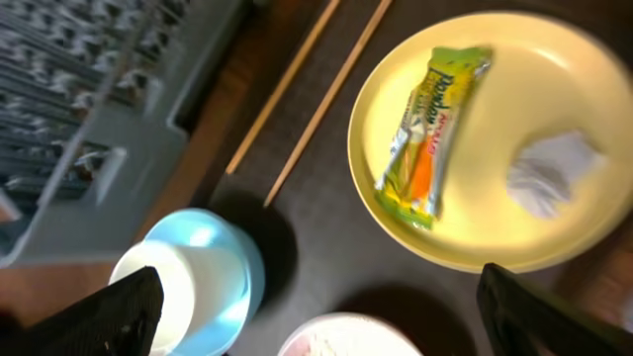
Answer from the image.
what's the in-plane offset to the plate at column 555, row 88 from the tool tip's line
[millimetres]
Jog 170 millimetres right and 34 millimetres up.

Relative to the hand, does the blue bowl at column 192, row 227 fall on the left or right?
Hmm, left.

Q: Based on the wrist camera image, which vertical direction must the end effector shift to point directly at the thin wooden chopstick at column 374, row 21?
It has to go up to point at the thin wooden chopstick at column 374, row 21.

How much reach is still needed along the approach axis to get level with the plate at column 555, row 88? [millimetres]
Around 160 millimetres to go.

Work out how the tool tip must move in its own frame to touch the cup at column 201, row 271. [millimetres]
The fingertips will meet the cup at column 201, row 271 after a gripper-frame move of 79 millimetres left, 81 millimetres down and 102 millimetres forward.

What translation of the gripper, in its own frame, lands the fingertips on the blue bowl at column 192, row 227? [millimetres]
Measured from the fingertips in the gripper frame, the blue bowl at column 192, row 227 lies 105 millimetres left, 82 millimetres down and 158 millimetres forward.

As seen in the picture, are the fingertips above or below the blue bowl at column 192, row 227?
The fingertips appear below the blue bowl at column 192, row 227 in the picture.

